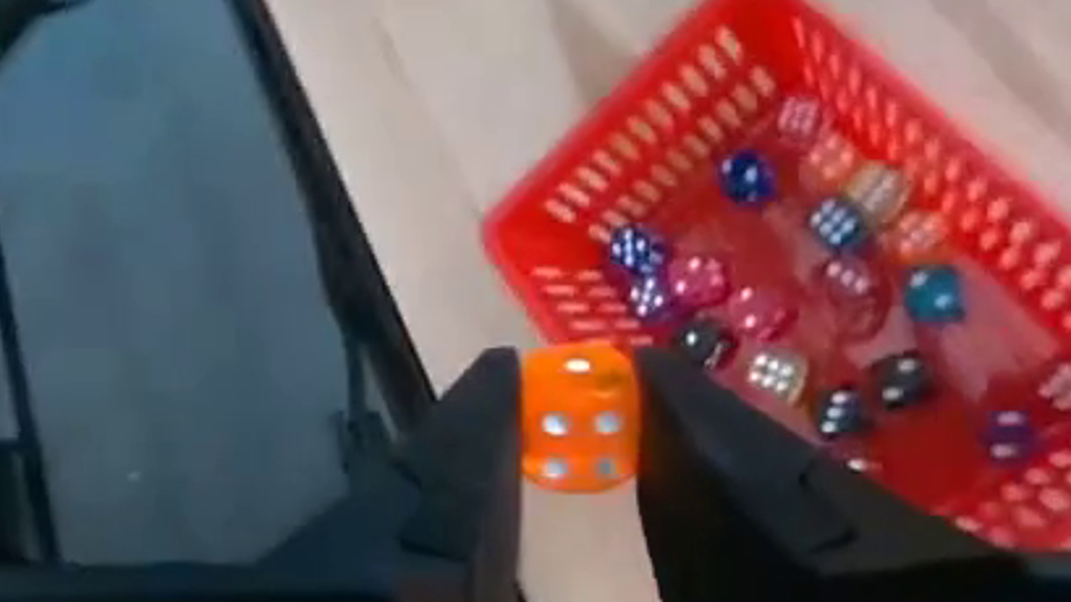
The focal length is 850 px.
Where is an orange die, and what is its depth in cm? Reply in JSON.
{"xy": [580, 414], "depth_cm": 9.7}
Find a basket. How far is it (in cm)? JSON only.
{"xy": [878, 286], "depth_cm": 24.3}
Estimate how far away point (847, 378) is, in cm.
24.6
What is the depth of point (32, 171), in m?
2.04
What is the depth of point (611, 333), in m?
0.26
